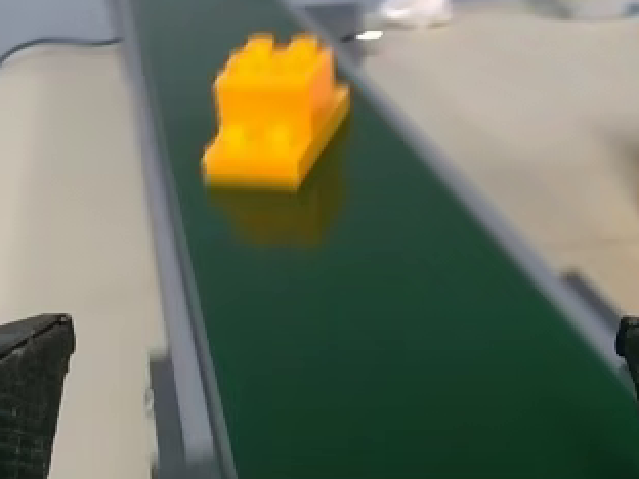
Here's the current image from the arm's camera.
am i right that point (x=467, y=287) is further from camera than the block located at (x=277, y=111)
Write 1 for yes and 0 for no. 0
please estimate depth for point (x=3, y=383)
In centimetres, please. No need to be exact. 8
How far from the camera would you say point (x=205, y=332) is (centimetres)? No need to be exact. 17
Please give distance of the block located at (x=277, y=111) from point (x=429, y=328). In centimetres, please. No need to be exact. 10
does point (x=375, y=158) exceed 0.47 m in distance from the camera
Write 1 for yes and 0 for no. 0
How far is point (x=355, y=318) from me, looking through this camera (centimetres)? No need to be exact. 17
